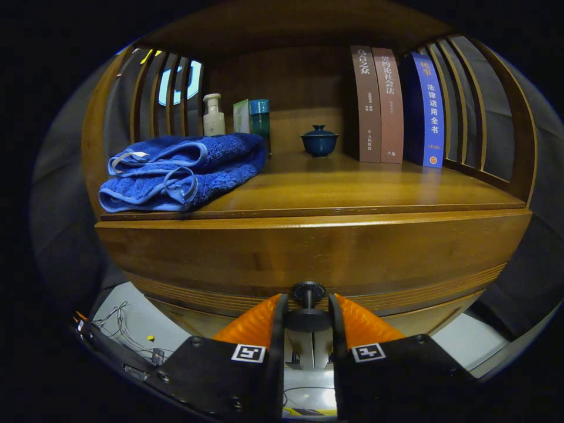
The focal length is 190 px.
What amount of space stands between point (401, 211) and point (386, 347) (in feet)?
0.32

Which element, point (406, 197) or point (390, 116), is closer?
point (406, 197)

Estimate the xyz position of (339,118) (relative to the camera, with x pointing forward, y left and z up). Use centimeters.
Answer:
(39.1, -12.8, 25.6)

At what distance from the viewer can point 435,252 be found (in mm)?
104

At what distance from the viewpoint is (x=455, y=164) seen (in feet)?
0.73

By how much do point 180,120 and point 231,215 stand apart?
0.36 meters

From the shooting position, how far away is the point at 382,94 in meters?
0.22

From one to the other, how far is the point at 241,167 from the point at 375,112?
8.83 inches

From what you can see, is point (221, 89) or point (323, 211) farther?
point (221, 89)

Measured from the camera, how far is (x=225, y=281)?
0.14 m

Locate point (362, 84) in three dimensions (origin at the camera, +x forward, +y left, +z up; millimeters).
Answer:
(219, -115, 233)

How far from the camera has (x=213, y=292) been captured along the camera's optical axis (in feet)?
0.50

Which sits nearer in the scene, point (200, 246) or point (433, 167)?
point (200, 246)

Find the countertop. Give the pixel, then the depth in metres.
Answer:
(353,188), 0.154 metres

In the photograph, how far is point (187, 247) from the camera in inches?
5.21

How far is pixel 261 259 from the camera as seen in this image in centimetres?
12.7

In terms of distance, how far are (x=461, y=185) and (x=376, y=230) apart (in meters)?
0.16

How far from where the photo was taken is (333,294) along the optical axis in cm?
12.7
